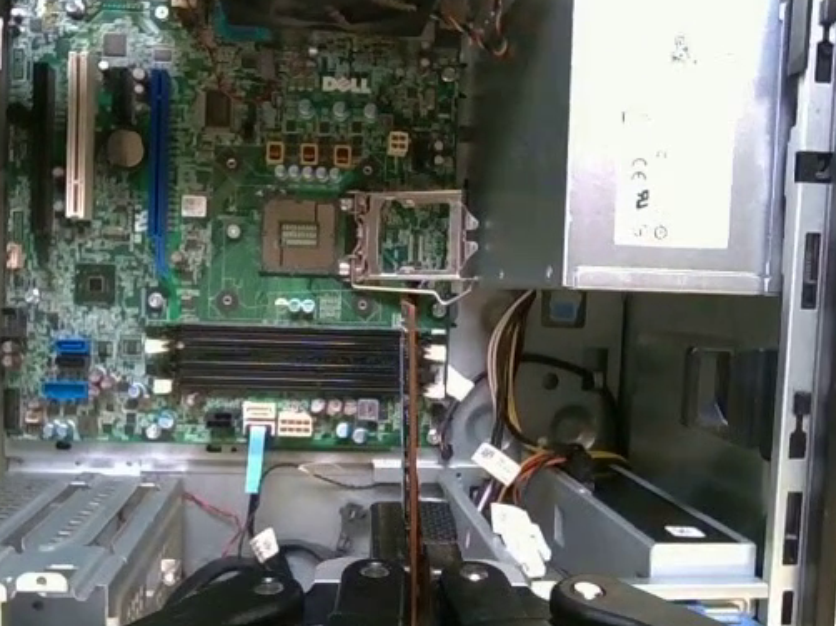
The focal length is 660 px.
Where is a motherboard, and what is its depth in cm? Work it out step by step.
Position in the image: (230, 193)
Edge pixels: (8, 214), (467, 240)
Span in pixels = √((467 − 8)² + (240 − 214)²) = 460 px
Actual span ≈ 24.7 cm
Depth = focal length × actual span / span in pixels = 660 × 24.7 / 460 = 35.4 cm
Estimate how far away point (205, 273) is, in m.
0.363
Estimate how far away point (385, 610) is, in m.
0.105
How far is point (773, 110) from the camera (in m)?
0.234
